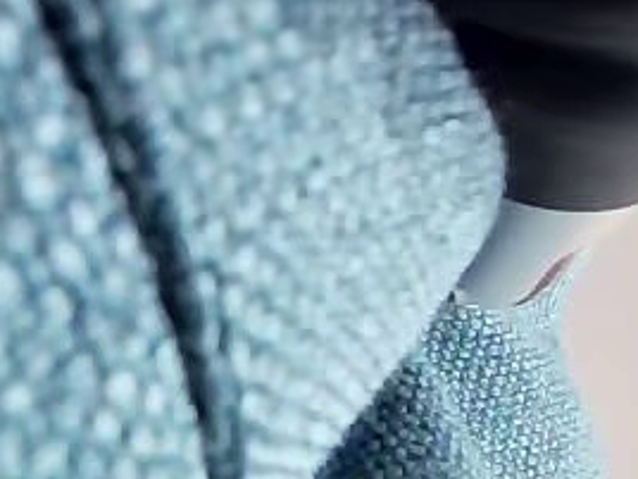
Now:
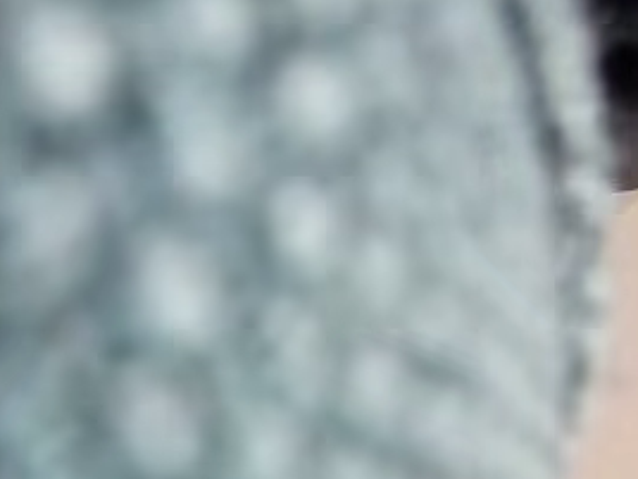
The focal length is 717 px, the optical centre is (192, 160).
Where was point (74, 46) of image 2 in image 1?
out of view
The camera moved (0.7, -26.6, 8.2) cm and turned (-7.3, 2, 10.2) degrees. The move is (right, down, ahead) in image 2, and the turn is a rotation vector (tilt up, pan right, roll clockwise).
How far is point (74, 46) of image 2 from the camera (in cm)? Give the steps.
Match in image 1: out of view, so can't triangulate
Depth ≈ 7.0 cm
